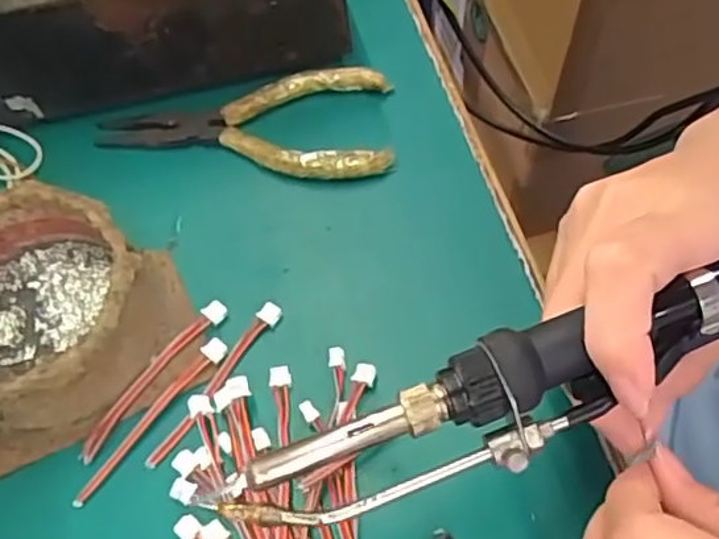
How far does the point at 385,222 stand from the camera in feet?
1.104

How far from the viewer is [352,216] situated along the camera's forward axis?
0.335 meters

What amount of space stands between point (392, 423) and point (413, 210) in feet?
0.542

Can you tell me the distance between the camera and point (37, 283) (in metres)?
0.322

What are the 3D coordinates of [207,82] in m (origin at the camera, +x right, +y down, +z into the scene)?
(-0.070, -0.088, 0.363)

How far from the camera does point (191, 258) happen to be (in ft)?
1.075

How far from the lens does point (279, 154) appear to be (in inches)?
13.33

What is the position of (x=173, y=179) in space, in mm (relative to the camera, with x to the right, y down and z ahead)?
(-82, -40, 347)

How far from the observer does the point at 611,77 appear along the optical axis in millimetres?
652

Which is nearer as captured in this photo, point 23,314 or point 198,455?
point 198,455

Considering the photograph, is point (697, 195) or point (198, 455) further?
point (198, 455)

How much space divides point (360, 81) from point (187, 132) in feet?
0.271

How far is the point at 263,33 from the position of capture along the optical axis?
0.345m

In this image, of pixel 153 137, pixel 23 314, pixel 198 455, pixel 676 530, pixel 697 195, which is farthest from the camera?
pixel 153 137

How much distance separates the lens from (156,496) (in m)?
0.304

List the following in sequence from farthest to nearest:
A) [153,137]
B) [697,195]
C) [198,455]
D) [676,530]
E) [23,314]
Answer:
[153,137] > [23,314] > [198,455] > [697,195] > [676,530]

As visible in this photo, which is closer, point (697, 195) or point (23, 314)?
point (697, 195)

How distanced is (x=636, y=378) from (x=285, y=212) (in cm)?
18.8

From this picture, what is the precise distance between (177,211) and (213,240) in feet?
0.076

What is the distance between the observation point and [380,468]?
28.1cm

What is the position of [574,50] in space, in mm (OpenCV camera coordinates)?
(180, -183, 614)

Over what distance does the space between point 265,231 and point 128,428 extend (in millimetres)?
97

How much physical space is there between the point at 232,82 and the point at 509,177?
20.30 inches
